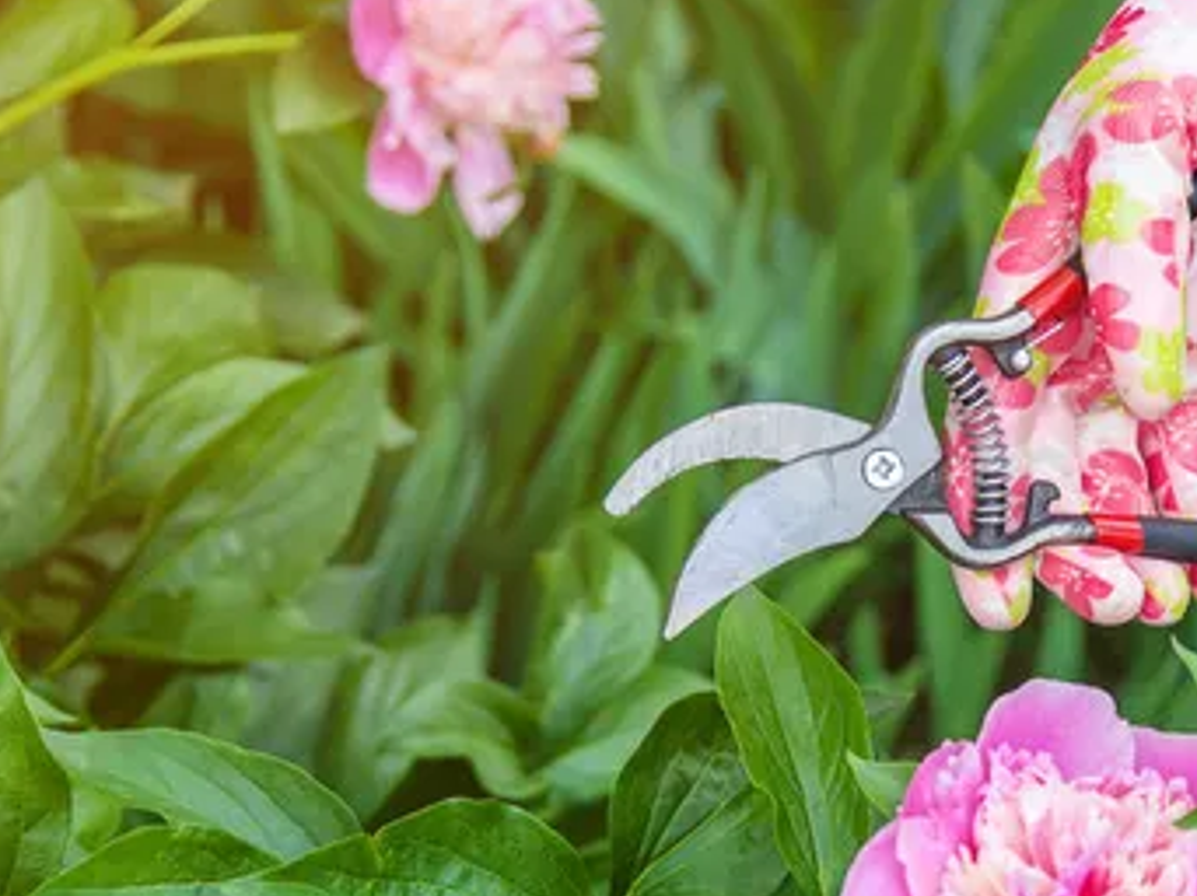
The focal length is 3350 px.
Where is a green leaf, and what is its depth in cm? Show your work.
Location: (15, 383)
Opposite edges: (5, 572), (22, 187)
Apparent size = √((22 - 5)² + (572 - 187)²) = 385 px
Actual size ≈ 10.4 cm
Distance from the camera = focal length · actual size / apparent size = 3350 · 10.4 / 385 = 90.5 cm
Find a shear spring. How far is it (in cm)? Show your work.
Location: (981, 442)
Opposite edges: (960, 348), (999, 537)
Apparent size = √((999 - 960)² + (537 - 348)²) = 193 px
Actual size ≈ 5.4 cm
Distance from the camera = focal length · actual size / apparent size = 3350 · 5.4 / 193 = 93.7 cm
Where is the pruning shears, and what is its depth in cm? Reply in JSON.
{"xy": [915, 460], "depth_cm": 90.4}
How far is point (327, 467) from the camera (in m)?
0.939
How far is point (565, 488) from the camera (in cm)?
116.5
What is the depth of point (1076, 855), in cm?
75.5
